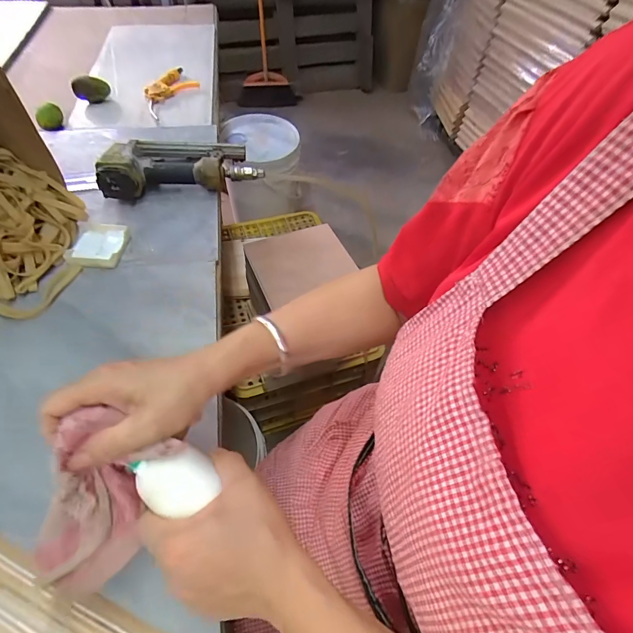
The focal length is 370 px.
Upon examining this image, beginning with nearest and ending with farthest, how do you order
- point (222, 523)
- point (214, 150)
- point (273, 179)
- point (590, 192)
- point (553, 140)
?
point (590, 192) → point (553, 140) → point (222, 523) → point (214, 150) → point (273, 179)

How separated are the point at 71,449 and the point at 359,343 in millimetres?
258

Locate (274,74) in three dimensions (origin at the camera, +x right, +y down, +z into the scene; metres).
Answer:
(-0.241, -1.401, 2.116)

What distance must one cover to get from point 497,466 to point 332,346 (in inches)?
8.60

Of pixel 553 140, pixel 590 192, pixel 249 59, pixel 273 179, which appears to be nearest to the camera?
pixel 590 192

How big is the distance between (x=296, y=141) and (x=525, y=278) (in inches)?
49.74

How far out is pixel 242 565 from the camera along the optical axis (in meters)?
0.241

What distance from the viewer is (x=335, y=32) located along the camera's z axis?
86.46 inches

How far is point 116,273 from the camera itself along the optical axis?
1.755ft

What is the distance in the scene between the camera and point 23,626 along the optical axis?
0.289 m

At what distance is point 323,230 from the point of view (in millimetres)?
715

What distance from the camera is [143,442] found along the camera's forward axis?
0.270 m

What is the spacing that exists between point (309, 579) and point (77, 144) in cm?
82.4

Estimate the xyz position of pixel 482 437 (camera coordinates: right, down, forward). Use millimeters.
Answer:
(78, 57, 171)

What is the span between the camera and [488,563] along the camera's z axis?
150 millimetres

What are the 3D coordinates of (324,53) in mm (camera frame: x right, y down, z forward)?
(48, -1581, 2198)

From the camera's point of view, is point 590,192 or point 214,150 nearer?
point 590,192

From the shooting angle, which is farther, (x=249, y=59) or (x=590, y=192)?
(x=249, y=59)

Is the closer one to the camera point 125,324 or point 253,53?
point 125,324

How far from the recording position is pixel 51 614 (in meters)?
0.302

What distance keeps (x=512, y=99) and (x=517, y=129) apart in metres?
1.753

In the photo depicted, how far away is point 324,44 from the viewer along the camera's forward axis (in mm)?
2188

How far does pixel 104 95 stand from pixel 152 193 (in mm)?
366
